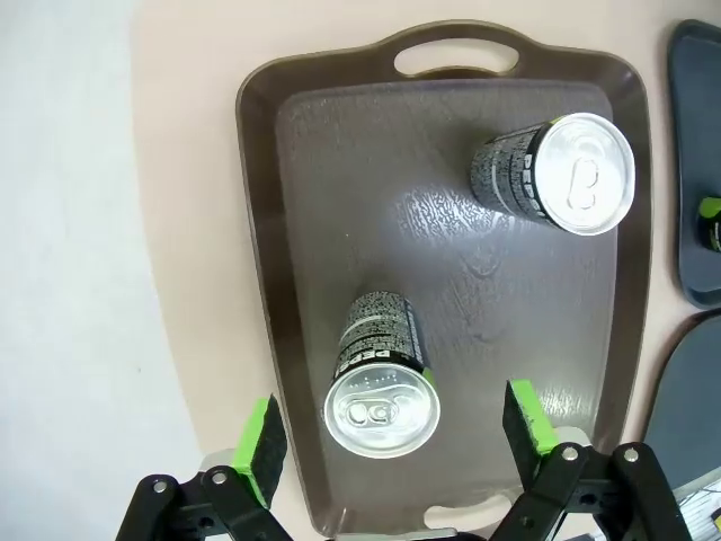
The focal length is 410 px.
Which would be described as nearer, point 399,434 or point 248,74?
point 399,434

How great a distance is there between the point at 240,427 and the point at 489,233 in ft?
0.813

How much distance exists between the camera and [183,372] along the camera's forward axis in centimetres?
30.1

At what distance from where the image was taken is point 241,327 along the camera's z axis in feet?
0.955

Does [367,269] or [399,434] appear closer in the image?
[399,434]

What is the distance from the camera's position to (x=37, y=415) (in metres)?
0.325

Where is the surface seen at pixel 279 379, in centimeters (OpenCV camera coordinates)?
(-5.6, 7.1, 27.5)

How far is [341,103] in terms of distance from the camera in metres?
0.249

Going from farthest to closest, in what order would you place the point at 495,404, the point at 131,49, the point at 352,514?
the point at 352,514 → the point at 495,404 → the point at 131,49

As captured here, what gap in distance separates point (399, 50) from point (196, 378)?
0.918 ft

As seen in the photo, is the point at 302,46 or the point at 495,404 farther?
the point at 495,404

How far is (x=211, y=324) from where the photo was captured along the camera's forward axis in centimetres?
29.0

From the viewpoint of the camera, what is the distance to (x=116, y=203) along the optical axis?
26.7cm

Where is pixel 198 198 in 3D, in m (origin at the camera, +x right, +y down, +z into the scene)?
(-0.113, -0.054, 0.267)

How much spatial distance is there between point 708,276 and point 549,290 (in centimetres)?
18.4

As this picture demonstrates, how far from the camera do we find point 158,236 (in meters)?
0.273

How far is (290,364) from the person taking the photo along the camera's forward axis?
281 mm

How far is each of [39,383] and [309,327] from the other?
29.9 centimetres

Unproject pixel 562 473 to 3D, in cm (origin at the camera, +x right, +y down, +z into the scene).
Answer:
(4.5, 4.4, 7.6)

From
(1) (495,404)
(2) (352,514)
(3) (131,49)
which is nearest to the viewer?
(3) (131,49)

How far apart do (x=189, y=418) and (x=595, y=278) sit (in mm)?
350

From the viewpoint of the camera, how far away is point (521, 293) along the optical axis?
282 mm

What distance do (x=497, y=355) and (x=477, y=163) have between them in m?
0.144
